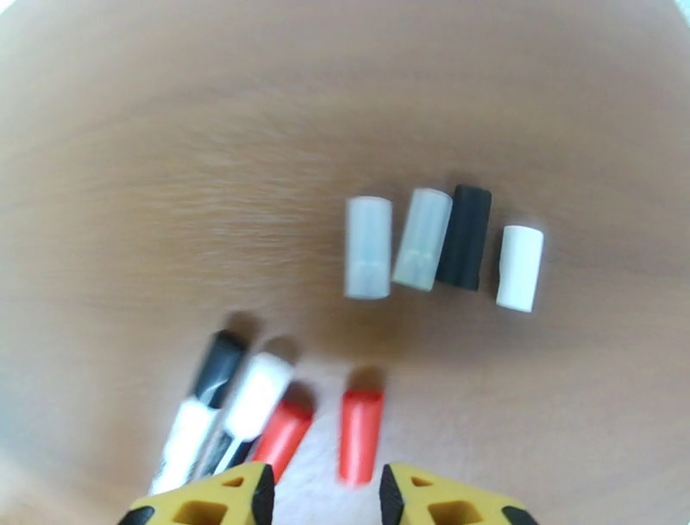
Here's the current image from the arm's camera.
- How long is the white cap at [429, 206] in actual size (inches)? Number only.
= 1.4
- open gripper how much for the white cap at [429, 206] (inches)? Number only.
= 0.6
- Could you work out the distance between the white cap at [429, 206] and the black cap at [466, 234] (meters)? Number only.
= 0.017
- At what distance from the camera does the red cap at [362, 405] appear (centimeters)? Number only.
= 13.1
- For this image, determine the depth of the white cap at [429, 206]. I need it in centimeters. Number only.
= 12.8
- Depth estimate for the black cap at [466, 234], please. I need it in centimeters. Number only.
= 12.7
